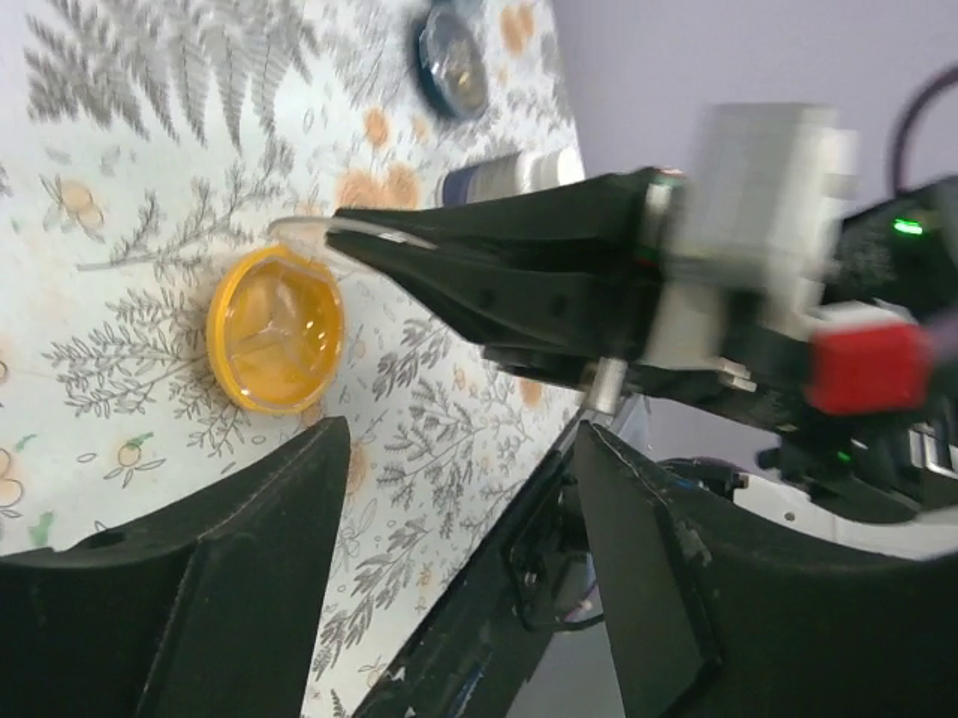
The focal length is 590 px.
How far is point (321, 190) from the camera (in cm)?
30.4
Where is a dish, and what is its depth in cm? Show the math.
Position in the image: (277, 328)
Edges: (274, 244), (274, 413)
Apparent span = 413 − 244 = 169 px
True span ≈ 7.3 cm
Distance = focal length × true span ÷ apparent span = 590 × 7.3 ÷ 169 = 25.5 cm
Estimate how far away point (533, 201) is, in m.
0.19
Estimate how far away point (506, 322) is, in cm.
18.9
